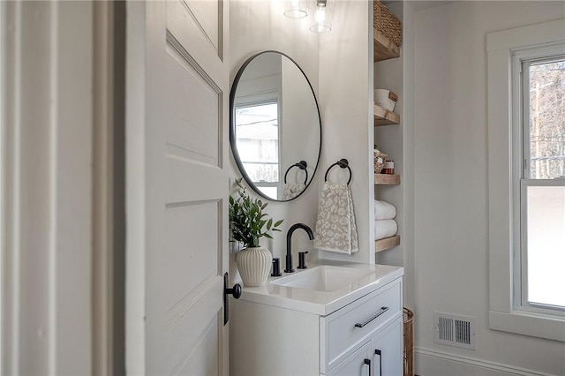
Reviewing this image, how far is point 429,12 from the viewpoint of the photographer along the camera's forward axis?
270 centimetres

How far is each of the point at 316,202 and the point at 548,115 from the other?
1.52 m

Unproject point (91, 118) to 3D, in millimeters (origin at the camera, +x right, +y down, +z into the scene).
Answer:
(-239, -87, 501)

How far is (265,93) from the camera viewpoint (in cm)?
179

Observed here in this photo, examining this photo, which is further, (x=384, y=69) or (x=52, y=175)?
(x=384, y=69)

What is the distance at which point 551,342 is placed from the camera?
2.34 metres

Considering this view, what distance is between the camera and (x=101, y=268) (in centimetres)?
51

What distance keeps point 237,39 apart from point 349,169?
34.6 inches

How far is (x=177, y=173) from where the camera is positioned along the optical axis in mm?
727

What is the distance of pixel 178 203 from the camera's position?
2.45 feet

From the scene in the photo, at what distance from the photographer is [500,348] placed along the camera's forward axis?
247cm

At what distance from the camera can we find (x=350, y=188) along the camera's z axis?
2.12 metres

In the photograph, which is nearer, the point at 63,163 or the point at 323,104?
the point at 63,163

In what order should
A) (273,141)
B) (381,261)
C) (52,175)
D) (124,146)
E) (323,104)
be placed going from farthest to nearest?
(381,261) → (323,104) → (273,141) → (124,146) → (52,175)

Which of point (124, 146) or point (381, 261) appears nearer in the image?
point (124, 146)

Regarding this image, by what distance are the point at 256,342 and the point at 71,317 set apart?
42.6 inches

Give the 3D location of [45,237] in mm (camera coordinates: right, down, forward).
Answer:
(-273, 57, 461)

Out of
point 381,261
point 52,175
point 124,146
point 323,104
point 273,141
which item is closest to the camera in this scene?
point 52,175

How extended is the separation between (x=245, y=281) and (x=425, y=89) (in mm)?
1922

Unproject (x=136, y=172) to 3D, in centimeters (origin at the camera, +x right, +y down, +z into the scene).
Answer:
(-20, -2, 55)

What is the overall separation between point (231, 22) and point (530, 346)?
2.46 metres

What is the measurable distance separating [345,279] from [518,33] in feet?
6.01

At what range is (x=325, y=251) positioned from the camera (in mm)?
2178
